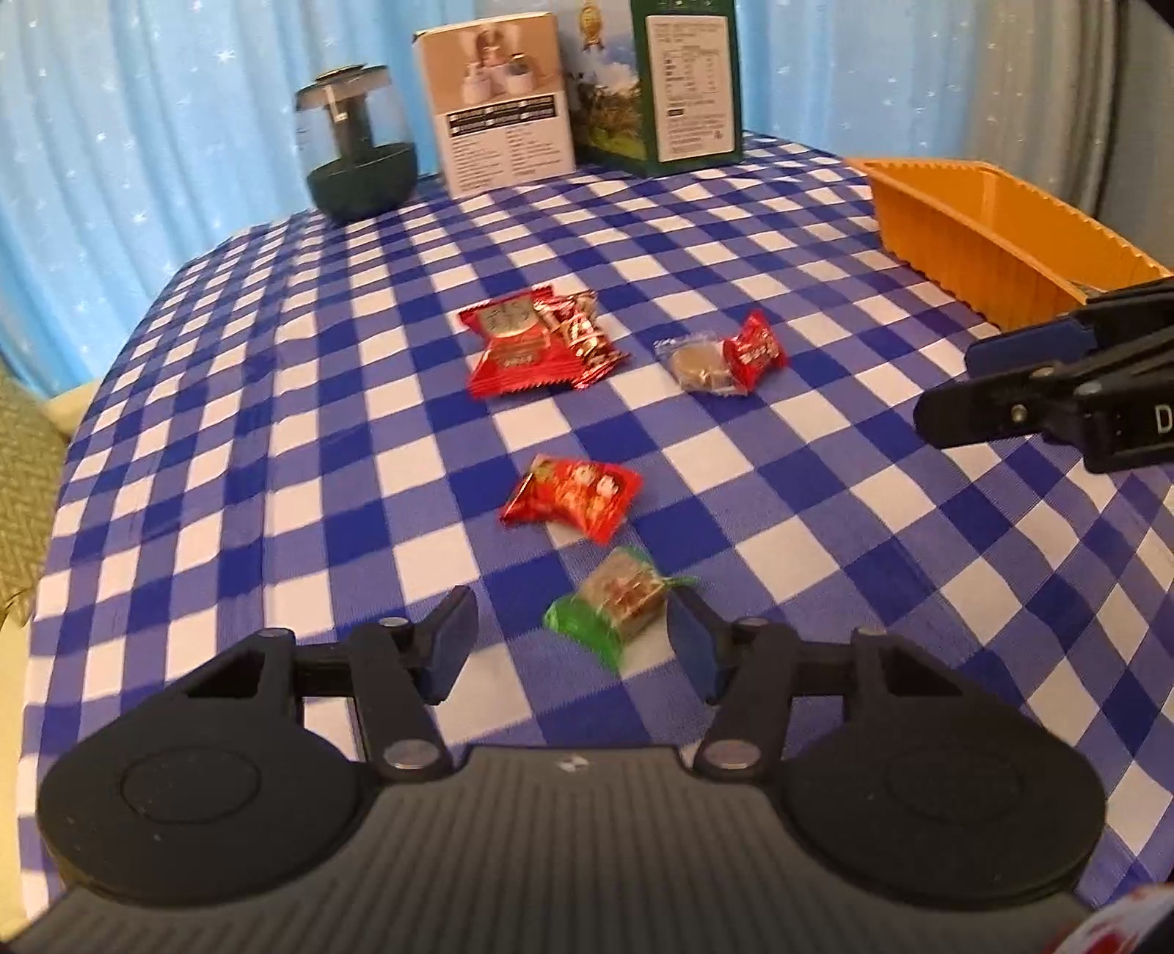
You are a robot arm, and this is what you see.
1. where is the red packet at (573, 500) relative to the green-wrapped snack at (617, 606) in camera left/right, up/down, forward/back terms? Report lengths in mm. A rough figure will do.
13 left; 29 up; 27 forward
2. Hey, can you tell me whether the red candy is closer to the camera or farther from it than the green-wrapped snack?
farther
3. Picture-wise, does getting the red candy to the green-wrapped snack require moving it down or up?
down
